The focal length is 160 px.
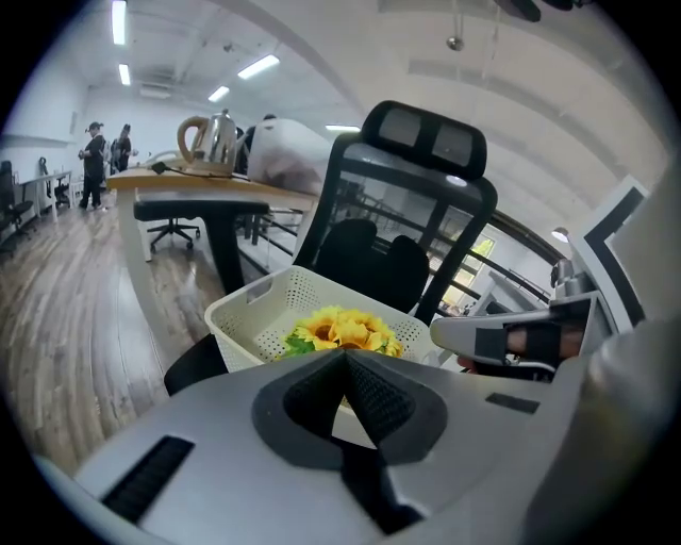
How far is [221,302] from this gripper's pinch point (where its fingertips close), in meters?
0.211

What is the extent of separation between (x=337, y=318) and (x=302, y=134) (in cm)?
63.5

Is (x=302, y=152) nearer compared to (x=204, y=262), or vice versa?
(x=302, y=152)

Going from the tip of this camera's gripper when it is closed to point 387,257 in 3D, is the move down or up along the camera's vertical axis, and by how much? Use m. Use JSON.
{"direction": "up", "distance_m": 0.090}

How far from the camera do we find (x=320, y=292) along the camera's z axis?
391 millimetres

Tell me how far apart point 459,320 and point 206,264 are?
5.480 ft

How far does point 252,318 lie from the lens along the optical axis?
28.9 centimetres

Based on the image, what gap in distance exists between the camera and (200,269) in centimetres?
109.0

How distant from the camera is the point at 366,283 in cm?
45.7

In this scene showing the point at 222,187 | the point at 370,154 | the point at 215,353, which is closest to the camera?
the point at 215,353

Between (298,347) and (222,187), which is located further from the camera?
(222,187)

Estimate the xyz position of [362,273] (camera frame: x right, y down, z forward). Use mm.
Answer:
(54, 9, 458)

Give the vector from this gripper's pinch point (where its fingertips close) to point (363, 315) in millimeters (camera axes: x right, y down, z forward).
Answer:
(25, 23, 152)

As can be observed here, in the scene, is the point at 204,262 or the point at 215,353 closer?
the point at 215,353

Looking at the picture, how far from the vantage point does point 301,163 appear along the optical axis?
0.538 metres

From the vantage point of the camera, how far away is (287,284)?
0.388m

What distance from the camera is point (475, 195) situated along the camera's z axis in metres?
0.361

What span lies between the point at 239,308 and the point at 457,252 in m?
0.525

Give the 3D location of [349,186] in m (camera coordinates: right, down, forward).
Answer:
(0.018, -0.247, 0.447)

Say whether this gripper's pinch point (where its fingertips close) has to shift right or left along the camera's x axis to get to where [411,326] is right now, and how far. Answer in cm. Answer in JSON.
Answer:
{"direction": "right", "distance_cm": 15.3}

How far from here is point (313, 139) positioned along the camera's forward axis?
51.5cm

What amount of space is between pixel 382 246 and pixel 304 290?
24.1 cm

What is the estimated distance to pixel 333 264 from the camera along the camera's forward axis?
0.474 m

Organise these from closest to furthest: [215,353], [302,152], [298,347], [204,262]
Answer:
1. [298,347]
2. [215,353]
3. [302,152]
4. [204,262]

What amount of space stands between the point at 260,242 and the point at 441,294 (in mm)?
1631

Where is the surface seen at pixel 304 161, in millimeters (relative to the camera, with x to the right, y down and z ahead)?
(-148, -419, 544)

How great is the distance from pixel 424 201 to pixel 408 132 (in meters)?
0.214
